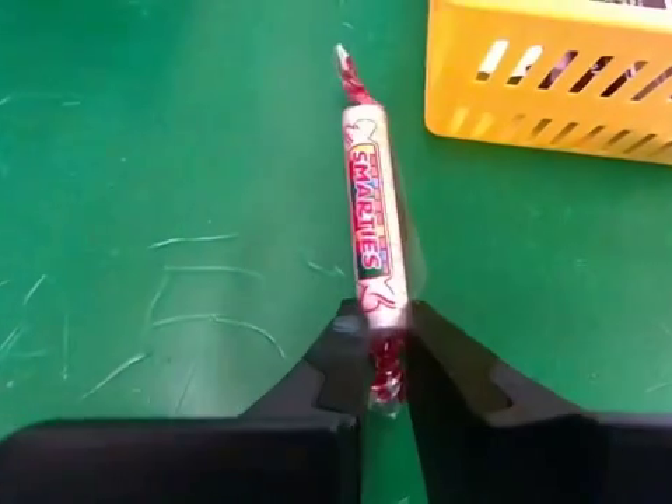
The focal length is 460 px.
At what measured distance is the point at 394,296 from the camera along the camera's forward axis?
100 millimetres

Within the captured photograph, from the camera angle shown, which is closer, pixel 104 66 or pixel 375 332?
pixel 375 332

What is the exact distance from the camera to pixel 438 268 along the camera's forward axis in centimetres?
11.4

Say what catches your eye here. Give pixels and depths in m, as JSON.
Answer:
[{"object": "yellow bucket", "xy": [605, 70], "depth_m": 0.091}]

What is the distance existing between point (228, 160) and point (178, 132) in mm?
17

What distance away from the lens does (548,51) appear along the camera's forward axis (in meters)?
0.088

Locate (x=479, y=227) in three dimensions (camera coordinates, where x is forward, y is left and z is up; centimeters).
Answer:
(11.7, -3.7, 0.6)

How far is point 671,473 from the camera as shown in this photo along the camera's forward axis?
1.37 inches

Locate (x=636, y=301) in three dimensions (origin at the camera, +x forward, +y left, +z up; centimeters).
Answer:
(11.5, -7.8, -1.3)

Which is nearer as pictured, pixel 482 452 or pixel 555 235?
pixel 482 452

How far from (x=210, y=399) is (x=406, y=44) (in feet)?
0.370

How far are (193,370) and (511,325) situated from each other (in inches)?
2.97

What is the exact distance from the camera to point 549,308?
113 mm

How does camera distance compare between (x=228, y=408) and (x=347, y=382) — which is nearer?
(x=347, y=382)

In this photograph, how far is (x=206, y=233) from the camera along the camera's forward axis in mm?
115

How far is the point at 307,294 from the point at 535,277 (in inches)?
2.26

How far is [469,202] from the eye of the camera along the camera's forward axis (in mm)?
119

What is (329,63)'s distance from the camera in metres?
0.133
